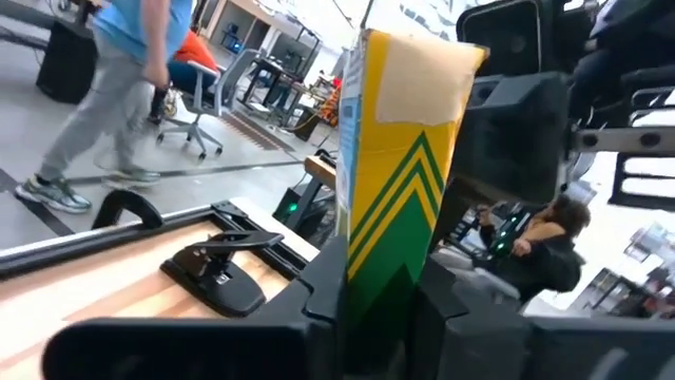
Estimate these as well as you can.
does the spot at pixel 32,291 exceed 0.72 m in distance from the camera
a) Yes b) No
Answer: b) No
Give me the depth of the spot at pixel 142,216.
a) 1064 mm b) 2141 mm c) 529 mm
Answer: c) 529 mm
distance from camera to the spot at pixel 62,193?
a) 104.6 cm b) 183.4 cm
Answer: b) 183.4 cm
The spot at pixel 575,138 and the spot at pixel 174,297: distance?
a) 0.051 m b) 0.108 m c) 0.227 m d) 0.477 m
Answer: d) 0.477 m
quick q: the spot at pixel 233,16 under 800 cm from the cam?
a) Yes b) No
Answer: a) Yes
